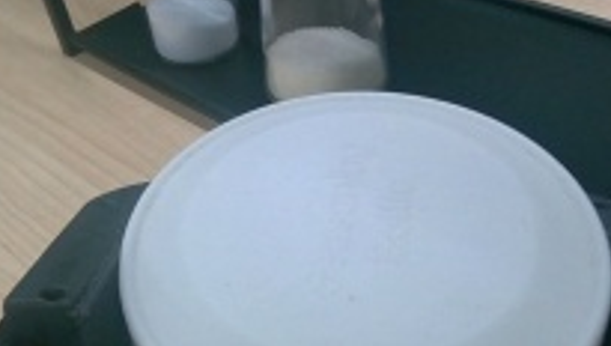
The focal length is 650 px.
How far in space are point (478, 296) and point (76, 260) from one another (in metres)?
0.045

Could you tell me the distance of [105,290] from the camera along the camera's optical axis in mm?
72

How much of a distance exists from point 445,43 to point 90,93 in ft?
0.775

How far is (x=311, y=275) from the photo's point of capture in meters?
0.067

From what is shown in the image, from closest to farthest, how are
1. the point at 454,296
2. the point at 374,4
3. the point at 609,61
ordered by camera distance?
the point at 454,296, the point at 374,4, the point at 609,61

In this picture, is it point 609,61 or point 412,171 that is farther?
point 609,61

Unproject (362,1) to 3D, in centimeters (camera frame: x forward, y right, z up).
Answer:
(31.0, 2.7, 8.1)

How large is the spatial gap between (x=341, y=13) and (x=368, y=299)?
25.9 cm

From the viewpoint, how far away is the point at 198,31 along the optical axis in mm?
400

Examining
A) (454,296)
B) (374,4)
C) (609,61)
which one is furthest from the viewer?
(609,61)

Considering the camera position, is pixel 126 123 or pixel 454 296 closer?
pixel 454 296

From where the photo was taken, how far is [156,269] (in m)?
0.069

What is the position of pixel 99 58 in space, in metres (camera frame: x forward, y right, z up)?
(0.457, -0.146, 0.081)

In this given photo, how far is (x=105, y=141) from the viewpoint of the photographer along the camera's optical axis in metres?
0.394

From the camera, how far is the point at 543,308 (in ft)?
0.211

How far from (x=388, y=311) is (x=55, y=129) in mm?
383

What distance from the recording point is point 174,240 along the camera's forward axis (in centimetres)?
7.2

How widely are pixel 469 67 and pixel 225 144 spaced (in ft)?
1.094

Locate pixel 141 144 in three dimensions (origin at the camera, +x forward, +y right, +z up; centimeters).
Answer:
(38.8, -9.9, 1.7)

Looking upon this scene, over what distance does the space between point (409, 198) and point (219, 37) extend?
0.351 meters

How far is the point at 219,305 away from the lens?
0.212 feet

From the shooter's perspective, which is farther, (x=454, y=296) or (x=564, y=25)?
(x=564, y=25)

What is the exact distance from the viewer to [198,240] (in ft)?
0.234
